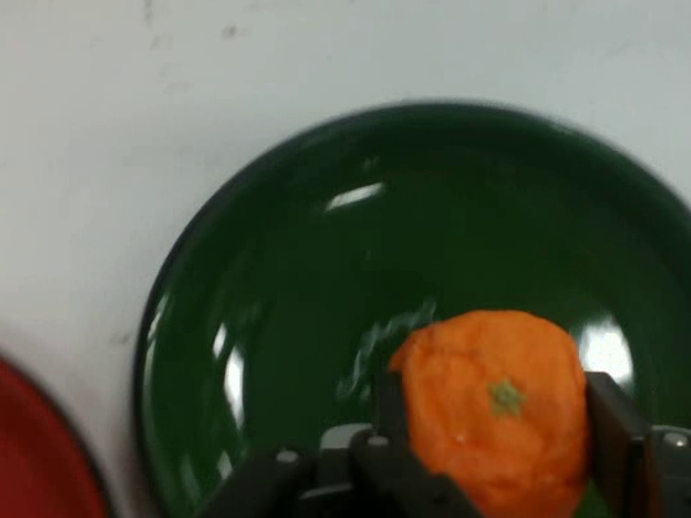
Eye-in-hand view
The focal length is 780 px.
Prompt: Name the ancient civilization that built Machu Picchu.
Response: Machu Picchu was built by the Inca civilization.

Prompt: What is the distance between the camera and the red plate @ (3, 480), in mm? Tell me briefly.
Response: That's 305mm.

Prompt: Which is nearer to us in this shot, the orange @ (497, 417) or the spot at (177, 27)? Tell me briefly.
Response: The orange @ (497, 417) sits closer.

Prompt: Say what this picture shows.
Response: A robotic gripper holds an orange, fruit-like object over a dark green plate, with part of a red dish at the left edge.

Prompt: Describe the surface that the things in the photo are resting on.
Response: It is a white or pale grey surface with a few dark marks and scuffs.

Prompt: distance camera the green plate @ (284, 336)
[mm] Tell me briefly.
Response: The depth is 316mm.

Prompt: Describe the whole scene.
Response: A dark green, glossy plate sits on a pale surface with a few dark marks. A black gripper at the bottom holds a bright orange, round object with a small green spot on it. Part of a red, rounded dish shows at the lower left.

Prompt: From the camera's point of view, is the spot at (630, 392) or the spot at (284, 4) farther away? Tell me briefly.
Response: The spot at (284, 4), it's more distant.

